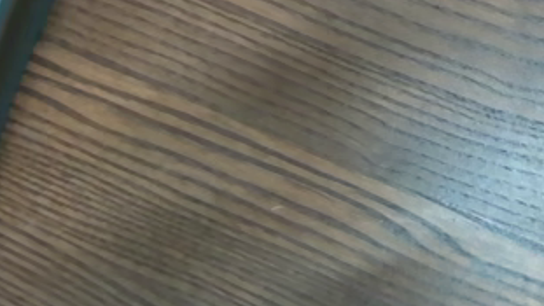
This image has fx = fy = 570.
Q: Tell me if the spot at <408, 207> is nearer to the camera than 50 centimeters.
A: Yes.
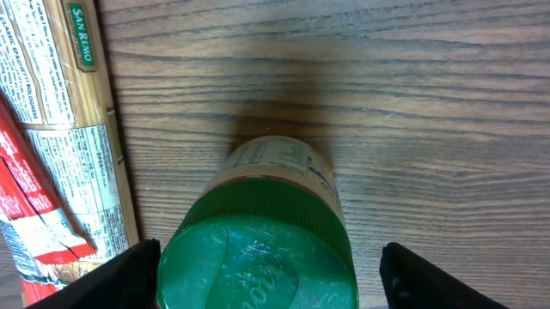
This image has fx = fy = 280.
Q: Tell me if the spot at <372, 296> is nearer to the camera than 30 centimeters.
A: Yes.
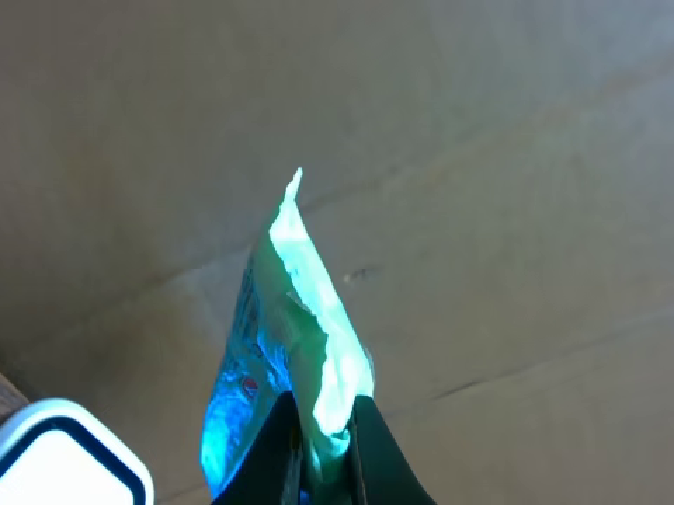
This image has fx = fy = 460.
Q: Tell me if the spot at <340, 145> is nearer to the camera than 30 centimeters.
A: Yes.
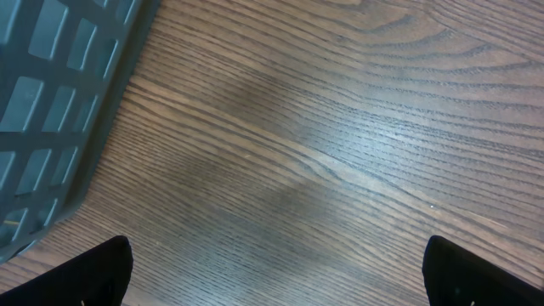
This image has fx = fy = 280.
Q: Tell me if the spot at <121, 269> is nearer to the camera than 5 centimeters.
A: No.
